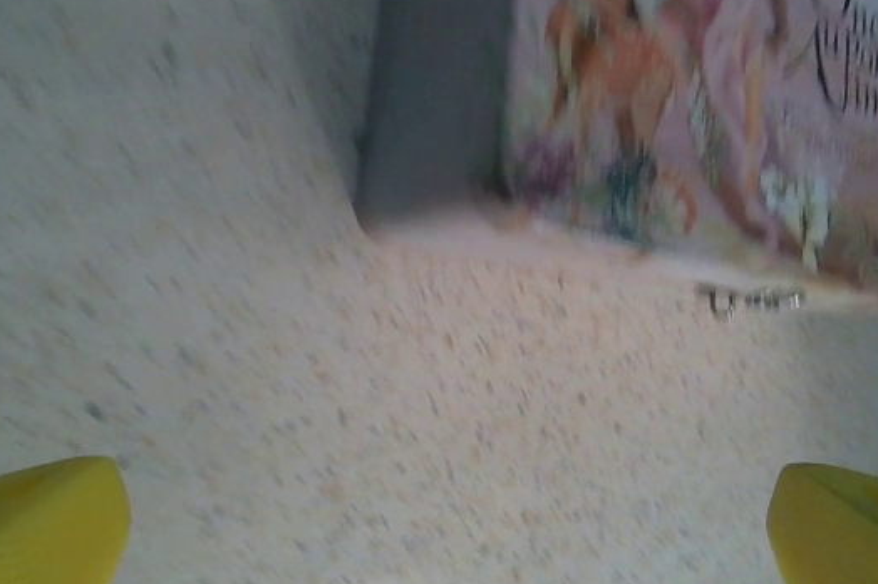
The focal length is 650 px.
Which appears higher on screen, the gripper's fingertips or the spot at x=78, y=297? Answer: The spot at x=78, y=297.
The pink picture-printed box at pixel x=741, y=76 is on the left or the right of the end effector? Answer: Right.
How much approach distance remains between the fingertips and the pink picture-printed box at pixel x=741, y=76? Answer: 0.133 m.
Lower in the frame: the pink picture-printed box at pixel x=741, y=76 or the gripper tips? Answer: The gripper tips.
